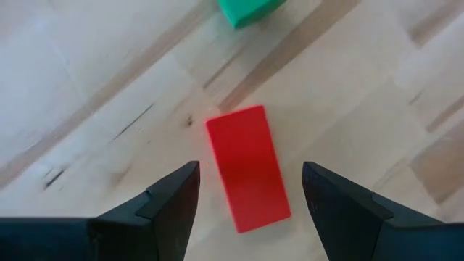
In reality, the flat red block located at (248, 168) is 3.0cm wide.
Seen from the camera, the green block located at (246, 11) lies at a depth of 10.4cm.
